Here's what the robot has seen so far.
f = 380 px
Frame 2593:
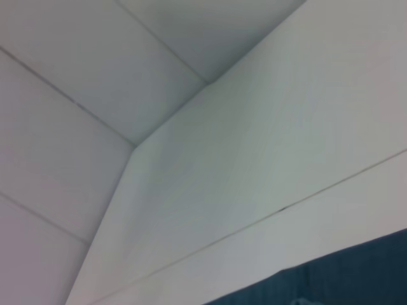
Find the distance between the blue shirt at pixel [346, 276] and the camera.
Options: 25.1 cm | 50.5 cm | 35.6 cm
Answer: 35.6 cm
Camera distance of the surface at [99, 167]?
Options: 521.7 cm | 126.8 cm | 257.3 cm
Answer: 126.8 cm
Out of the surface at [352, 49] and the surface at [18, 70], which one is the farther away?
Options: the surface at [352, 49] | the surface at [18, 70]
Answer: the surface at [18, 70]
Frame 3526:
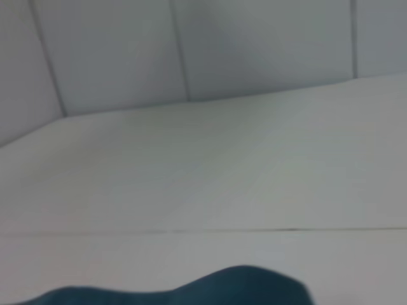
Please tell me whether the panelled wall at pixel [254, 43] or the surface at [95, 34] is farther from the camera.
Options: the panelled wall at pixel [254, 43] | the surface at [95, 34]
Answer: the surface at [95, 34]
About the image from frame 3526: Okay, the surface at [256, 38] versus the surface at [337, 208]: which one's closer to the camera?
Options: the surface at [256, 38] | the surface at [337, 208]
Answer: the surface at [337, 208]
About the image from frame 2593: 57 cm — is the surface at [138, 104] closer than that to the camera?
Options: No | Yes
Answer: No
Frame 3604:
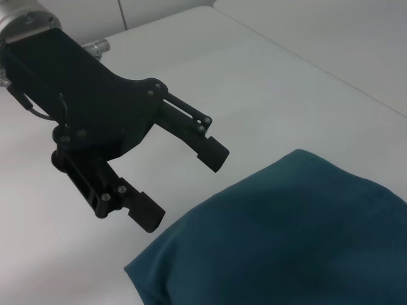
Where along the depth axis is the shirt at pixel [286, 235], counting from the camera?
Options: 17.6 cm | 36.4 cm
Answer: 36.4 cm
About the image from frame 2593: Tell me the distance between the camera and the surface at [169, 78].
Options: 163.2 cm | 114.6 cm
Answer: 114.6 cm
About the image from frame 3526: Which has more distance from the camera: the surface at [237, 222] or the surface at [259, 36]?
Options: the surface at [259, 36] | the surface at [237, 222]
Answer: the surface at [259, 36]
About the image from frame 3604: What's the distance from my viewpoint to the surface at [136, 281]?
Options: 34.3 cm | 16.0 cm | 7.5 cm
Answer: 34.3 cm
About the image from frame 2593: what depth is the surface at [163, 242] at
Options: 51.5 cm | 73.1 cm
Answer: 73.1 cm
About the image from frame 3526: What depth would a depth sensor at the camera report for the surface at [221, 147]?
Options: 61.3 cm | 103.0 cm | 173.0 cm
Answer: 61.3 cm
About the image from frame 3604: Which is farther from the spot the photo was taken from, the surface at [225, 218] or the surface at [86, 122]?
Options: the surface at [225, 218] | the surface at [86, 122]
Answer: the surface at [225, 218]
